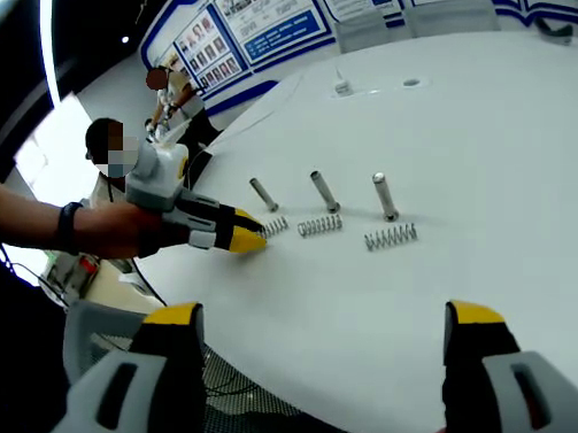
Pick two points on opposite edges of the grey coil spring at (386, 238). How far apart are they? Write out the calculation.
True span ≈ 5.2 cm
Edge pixels: (365, 244), (415, 230)
Apparent span = √((415 − 365)² + (244 − 230)²) = 52 px
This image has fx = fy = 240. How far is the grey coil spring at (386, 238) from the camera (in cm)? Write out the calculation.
Distance from the camera = focal length × true span / apparent span = 240 × 5.2 / 52 = 24.0 cm
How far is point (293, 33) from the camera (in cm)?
210.5
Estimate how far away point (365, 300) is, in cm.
19.9
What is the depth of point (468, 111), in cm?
33.2
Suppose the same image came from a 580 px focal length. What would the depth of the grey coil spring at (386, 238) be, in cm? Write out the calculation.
Distance from the camera = focal length × true span / apparent span = 580 × 5.2 / 52 = 58.0 cm
